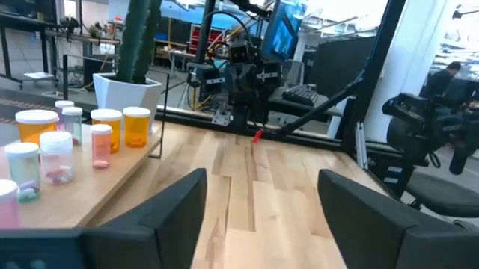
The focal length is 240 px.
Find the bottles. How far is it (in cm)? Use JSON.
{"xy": [67, 138], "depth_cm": 34.1}
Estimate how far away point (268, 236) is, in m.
0.409
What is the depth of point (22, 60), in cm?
369.1
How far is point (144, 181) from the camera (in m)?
0.495
